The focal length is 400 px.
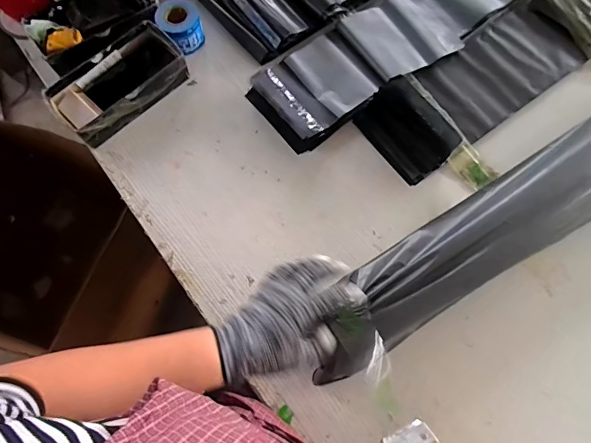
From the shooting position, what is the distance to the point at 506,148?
0.679m

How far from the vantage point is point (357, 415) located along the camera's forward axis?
1.806 feet

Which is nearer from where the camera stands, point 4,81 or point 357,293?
point 357,293

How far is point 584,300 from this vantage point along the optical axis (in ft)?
2.014

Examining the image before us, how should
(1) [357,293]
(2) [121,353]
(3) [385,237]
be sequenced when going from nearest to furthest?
(2) [121,353]
(1) [357,293]
(3) [385,237]

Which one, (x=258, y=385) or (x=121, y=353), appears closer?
(x=121, y=353)

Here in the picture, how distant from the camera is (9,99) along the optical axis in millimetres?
1675

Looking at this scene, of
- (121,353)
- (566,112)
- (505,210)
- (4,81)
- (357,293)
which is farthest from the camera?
(4,81)

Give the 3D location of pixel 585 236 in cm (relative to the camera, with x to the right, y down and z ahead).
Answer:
(44.0, 2.2, 62.8)

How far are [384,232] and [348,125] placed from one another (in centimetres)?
19.3

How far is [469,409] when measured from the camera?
1.827 ft

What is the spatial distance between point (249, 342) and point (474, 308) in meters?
0.360

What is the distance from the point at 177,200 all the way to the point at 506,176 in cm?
49.5

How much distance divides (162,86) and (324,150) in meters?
0.299

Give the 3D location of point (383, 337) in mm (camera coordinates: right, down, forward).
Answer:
(110, 146, 510)

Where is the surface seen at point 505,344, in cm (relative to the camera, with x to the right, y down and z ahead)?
(30.0, 17.6, 58.6)

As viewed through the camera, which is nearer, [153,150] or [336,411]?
[336,411]

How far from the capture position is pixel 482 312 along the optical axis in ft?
1.949

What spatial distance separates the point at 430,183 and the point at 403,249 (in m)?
0.168

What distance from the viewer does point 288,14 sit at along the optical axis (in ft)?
2.383

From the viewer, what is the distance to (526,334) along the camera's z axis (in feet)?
1.950

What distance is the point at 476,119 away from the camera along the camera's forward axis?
27.34 inches

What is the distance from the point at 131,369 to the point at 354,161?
46.1 cm
